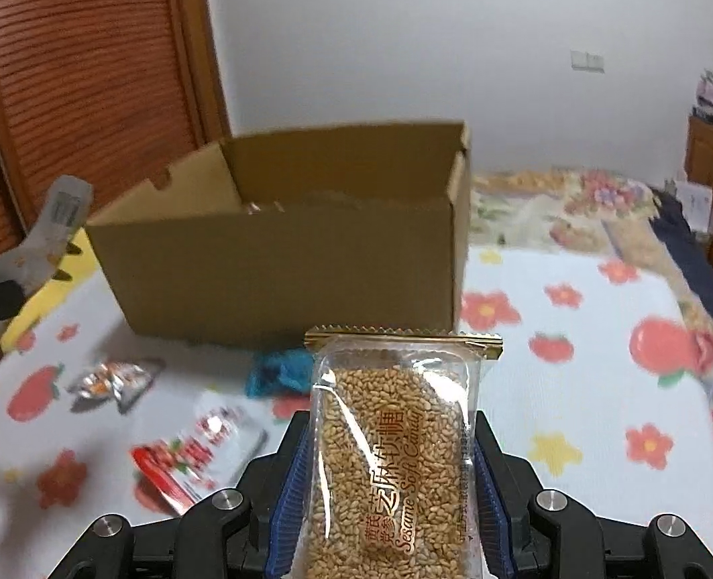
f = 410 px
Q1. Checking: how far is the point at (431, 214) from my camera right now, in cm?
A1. 21.3 centimeters.

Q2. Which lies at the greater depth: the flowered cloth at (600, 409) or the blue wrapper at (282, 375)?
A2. The blue wrapper.

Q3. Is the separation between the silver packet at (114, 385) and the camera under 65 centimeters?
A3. Yes.

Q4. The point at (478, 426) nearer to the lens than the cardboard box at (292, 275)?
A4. Yes.

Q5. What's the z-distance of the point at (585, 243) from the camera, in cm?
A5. 91.5 centimeters.

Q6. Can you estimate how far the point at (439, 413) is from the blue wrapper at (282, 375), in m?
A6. 0.183 meters.

